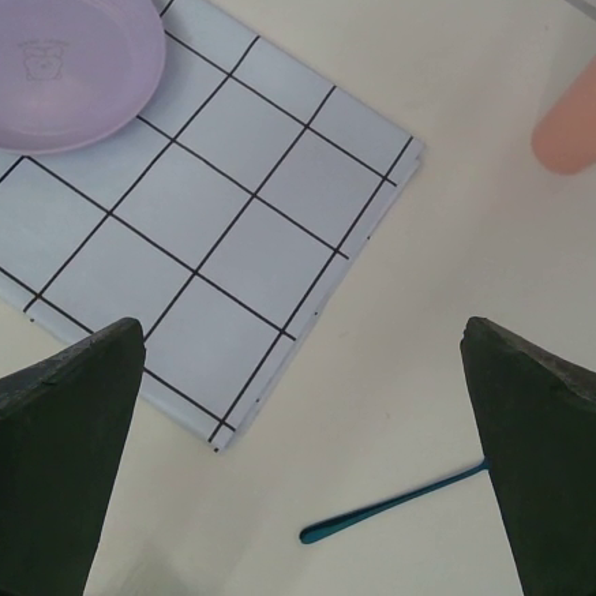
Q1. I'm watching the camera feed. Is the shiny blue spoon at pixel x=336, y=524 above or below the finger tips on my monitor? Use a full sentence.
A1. The shiny blue spoon at pixel x=336, y=524 appears below the finger tips in the frame.

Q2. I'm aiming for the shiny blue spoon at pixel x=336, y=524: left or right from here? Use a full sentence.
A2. Aligning the TCP with the shiny blue spoon at pixel x=336, y=524 requires a shift to the right.

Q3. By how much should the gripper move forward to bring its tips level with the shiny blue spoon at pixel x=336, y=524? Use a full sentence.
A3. The axial distance from the jaws to the shiny blue spoon at pixel x=336, y=524 is 1.6 cm.

